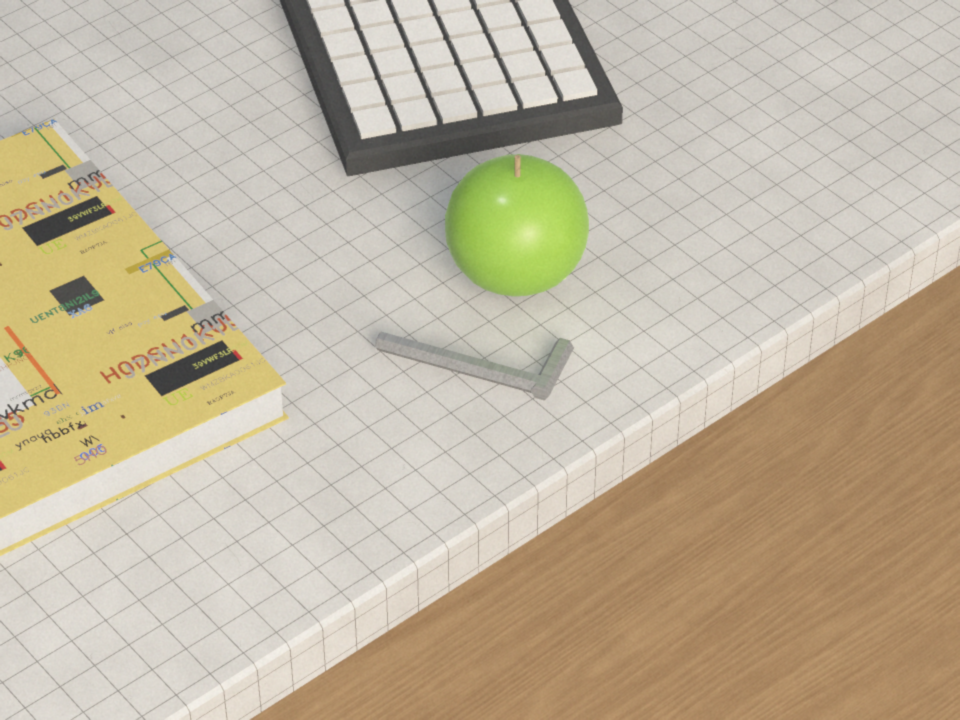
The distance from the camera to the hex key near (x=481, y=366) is 1107 millimeters.
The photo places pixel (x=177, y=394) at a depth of 1077 millimeters.
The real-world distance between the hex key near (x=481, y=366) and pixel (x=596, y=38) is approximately 233 millimeters.
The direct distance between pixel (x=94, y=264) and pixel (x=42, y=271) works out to 22 millimeters.
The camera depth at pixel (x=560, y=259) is 1117 millimeters.
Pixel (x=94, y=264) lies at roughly 1131 millimeters from the camera.
